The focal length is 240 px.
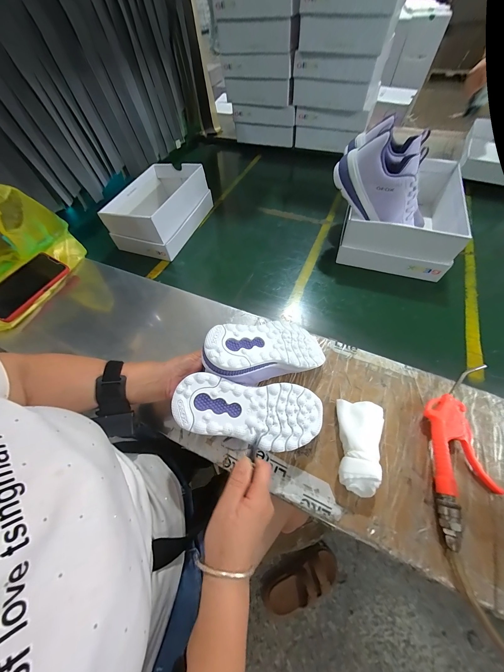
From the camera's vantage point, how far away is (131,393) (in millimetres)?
327

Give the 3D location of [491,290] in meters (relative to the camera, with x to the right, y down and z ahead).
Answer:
(0.709, -0.134, 0.697)

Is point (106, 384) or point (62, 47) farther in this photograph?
point (62, 47)

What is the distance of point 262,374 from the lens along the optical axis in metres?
0.360

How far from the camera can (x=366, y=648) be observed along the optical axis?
2.398ft

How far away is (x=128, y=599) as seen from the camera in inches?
6.95

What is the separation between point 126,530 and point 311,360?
11.33 inches

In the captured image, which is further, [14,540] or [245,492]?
[245,492]

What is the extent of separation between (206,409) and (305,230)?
1.884 feet

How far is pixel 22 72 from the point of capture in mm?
435

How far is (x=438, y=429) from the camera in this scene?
1.081 feet

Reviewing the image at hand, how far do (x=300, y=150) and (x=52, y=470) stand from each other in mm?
1092

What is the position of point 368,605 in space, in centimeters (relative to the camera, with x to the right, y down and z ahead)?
(38.4, 88.7, 77.6)

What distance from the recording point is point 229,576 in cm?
22.7

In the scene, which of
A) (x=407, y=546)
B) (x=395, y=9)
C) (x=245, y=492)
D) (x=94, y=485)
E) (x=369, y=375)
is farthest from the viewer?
(x=395, y=9)

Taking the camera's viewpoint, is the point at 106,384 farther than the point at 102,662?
Yes

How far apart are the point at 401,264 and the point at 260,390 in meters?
0.458

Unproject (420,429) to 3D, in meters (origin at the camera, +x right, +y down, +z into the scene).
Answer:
(0.252, 0.140, 0.352)

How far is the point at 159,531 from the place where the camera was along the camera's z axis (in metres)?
0.287

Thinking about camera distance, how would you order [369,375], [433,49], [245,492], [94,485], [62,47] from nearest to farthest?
[94,485] → [245,492] → [369,375] → [62,47] → [433,49]

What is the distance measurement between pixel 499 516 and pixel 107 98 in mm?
1091

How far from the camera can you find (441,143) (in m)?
0.974

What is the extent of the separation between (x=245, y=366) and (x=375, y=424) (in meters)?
0.203
